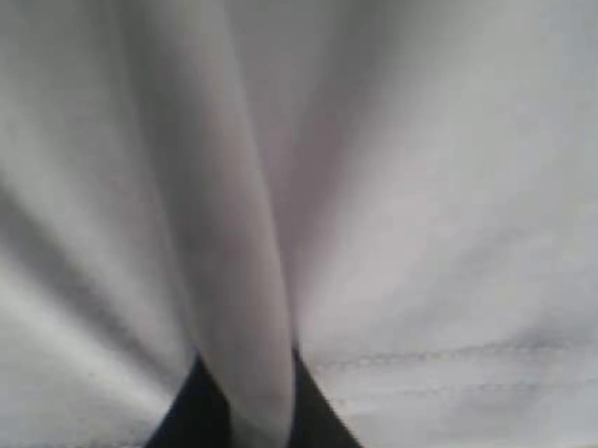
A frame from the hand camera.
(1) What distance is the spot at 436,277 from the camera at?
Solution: The depth is 117 millimeters.
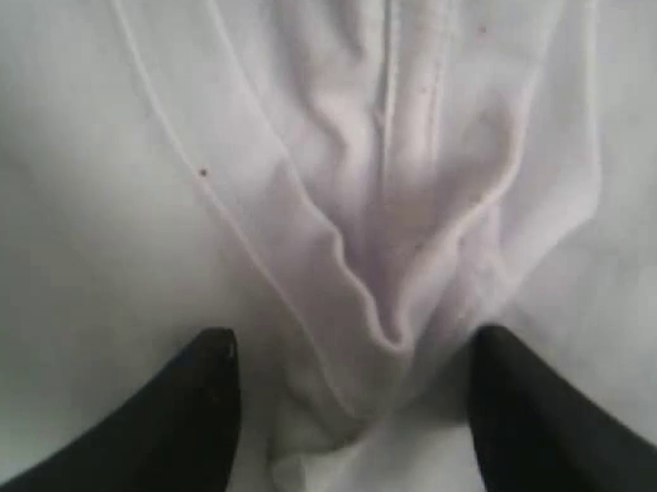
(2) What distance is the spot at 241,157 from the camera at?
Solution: The depth is 117 millimeters.
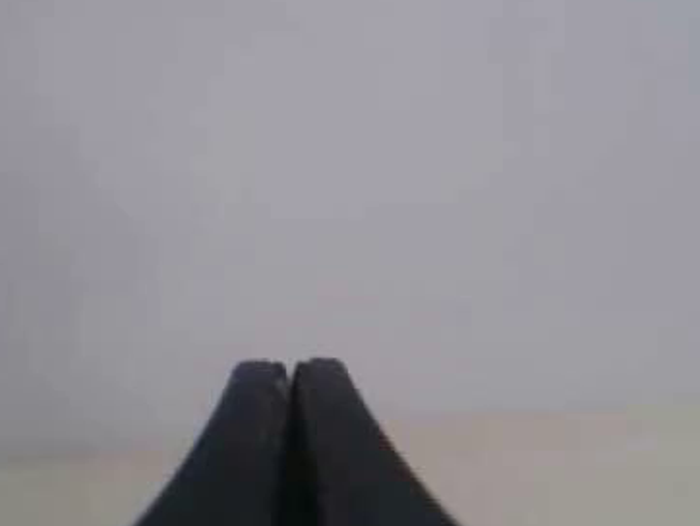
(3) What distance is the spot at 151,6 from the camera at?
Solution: The depth is 604 millimeters.
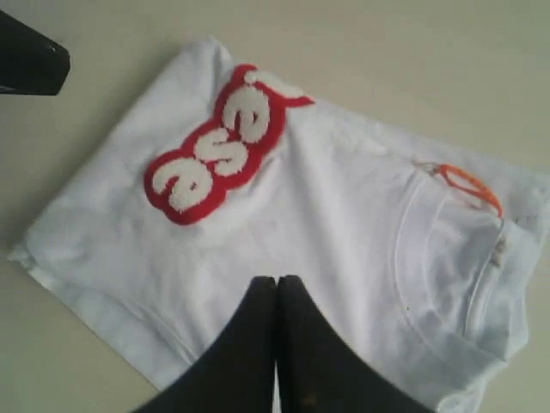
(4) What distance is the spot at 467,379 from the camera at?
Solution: The depth is 258 millimeters.
